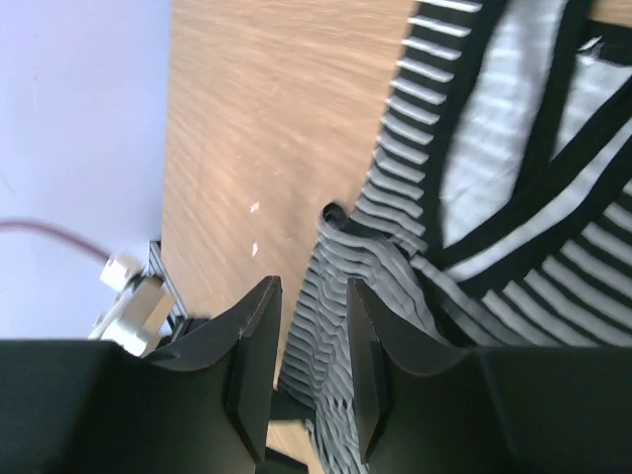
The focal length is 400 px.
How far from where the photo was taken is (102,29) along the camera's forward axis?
57.9 cm

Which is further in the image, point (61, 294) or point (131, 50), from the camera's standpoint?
point (61, 294)

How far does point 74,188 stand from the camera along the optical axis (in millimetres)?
665

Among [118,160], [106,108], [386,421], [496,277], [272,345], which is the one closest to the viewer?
[386,421]

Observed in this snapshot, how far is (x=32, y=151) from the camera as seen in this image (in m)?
0.608

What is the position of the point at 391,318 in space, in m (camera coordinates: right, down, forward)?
(0.019, 0.020, 0.098)

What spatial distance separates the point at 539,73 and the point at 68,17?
2.091 feet

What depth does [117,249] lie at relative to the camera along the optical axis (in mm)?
761

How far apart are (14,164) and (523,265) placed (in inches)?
28.10

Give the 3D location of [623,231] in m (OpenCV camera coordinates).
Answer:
(0.111, -0.002, 0.140)

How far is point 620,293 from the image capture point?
142 mm

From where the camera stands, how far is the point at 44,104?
586 mm

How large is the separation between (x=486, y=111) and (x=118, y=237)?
2.404 ft

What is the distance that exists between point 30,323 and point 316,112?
2.443 ft

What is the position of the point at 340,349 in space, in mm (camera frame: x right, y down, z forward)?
(18, 82, 286)

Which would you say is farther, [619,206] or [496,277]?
[496,277]

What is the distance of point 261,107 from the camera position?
357mm

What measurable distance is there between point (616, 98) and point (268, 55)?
0.271 meters

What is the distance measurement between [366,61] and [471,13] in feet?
0.244

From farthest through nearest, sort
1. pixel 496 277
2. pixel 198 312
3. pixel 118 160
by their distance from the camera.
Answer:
1. pixel 118 160
2. pixel 198 312
3. pixel 496 277

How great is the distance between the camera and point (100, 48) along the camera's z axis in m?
0.588

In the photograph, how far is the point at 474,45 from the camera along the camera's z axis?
179 mm
